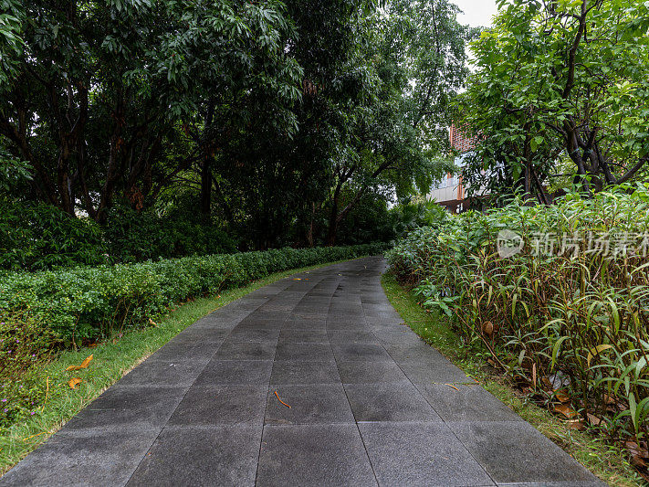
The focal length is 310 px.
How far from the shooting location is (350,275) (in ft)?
34.6

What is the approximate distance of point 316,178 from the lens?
33.0 ft

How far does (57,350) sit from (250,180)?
778cm

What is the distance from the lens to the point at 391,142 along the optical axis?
12024mm

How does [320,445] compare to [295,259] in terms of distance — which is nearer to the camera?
[320,445]

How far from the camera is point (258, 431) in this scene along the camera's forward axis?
198cm

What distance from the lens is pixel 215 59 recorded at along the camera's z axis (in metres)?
4.91

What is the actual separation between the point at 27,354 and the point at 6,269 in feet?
7.79

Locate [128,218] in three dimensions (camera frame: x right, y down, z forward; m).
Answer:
(-4.09, -0.52, 6.69)

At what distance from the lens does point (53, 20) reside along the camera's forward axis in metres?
4.49

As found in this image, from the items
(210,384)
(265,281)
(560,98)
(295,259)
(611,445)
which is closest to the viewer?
(611,445)

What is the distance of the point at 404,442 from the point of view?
74.4 inches

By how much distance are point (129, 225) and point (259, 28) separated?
4626 mm

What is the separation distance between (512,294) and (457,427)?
1.29 meters

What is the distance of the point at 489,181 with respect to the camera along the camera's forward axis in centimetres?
570

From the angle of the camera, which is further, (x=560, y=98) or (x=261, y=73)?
(x=261, y=73)

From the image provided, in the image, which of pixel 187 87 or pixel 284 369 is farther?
pixel 187 87

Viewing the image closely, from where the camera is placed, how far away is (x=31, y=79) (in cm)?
610

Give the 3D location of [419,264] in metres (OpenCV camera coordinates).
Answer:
(2.02, 0.45, 6.58)

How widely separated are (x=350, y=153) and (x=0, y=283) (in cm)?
754

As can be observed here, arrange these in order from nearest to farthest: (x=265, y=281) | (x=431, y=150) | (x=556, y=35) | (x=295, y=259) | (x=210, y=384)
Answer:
(x=210, y=384) → (x=556, y=35) → (x=265, y=281) → (x=295, y=259) → (x=431, y=150)

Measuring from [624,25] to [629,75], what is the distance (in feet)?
2.73

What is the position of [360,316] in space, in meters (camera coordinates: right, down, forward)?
(0.58, 1.18, 5.03)
